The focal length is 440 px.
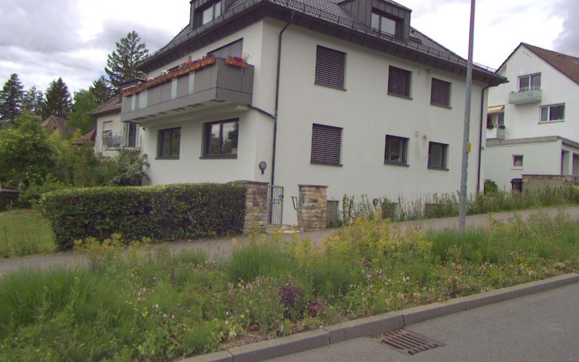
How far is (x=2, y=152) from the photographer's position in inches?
810

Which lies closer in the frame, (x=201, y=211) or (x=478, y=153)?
(x=201, y=211)

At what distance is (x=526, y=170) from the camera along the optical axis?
23411 millimetres

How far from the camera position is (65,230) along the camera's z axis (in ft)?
27.2

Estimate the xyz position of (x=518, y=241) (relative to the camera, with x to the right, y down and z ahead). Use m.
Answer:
(3.72, 0.95, 7.72)

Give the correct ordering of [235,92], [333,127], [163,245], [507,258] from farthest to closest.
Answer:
1. [333,127]
2. [235,92]
3. [163,245]
4. [507,258]

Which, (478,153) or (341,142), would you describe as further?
(478,153)

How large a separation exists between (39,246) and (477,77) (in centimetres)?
2133

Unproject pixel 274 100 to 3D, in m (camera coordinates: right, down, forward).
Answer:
(-0.53, -2.62, 15.10)

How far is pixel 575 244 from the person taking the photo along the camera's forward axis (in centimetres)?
764

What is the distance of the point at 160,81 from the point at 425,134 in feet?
38.8

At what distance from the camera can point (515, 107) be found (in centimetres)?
3976

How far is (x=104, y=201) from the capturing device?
8.67m

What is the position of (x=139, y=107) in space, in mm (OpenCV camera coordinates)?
(-6762, -3201, 19338)

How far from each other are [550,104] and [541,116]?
3.88 metres

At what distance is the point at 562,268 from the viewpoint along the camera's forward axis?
697cm

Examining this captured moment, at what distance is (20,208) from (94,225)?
44.2 ft

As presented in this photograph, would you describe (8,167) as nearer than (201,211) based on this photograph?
No

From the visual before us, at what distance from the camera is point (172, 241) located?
29.7 ft

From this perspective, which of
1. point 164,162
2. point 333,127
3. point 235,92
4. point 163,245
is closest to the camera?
point 163,245

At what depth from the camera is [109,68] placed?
75437 millimetres

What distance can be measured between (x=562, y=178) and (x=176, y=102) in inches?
625

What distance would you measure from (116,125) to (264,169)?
21963 mm
